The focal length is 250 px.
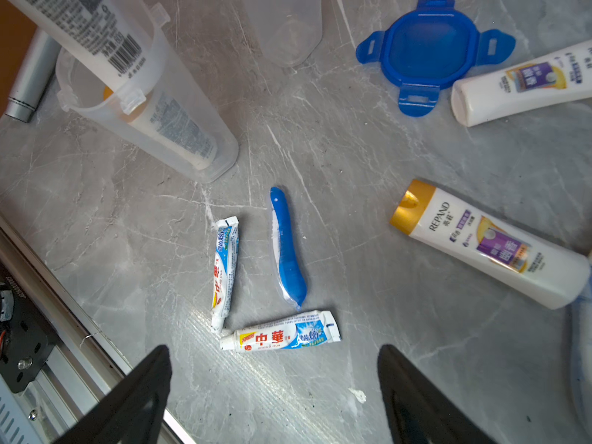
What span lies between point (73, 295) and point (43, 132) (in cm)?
24.5

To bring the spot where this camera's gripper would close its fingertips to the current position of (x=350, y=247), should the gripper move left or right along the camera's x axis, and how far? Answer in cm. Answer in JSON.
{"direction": "right", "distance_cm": 5.7}

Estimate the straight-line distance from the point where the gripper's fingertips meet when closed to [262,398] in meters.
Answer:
0.159

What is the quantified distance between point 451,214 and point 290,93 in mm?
194

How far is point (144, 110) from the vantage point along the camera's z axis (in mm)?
146

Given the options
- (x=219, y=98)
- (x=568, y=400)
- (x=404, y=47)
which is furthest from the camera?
(x=219, y=98)

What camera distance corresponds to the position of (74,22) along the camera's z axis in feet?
0.356

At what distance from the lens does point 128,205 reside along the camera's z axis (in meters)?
0.285

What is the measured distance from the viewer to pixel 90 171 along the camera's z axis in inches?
12.06

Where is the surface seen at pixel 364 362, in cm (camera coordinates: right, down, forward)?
(5.5, 10.8, 21.4)

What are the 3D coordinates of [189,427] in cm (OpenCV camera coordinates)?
(-9.9, 17.7, 22.6)

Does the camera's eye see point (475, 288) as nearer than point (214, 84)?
Yes

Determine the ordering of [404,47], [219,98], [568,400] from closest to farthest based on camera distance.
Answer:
[568,400] < [404,47] < [219,98]

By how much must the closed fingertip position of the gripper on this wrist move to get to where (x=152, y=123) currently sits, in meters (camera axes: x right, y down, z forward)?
(-0.088, -0.110, 0.061)

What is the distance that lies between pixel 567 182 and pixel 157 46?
1.026ft

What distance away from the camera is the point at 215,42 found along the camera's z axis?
31.0 centimetres

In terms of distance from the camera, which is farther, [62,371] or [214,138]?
[62,371]

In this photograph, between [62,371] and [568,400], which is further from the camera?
[62,371]

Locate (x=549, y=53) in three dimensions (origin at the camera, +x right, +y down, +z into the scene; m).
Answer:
(0.221, -0.139, 0.238)

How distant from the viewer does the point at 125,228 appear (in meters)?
0.279

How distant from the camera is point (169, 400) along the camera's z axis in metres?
0.233

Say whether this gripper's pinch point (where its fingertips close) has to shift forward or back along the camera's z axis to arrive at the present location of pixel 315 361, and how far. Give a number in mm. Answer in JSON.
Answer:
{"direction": "forward", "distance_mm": 124}

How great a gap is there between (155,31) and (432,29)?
10.15 inches

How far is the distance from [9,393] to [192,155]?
34.5 cm

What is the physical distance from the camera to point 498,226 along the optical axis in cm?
19.3

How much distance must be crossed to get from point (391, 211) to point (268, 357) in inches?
6.53

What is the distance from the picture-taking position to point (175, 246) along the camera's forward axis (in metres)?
0.264
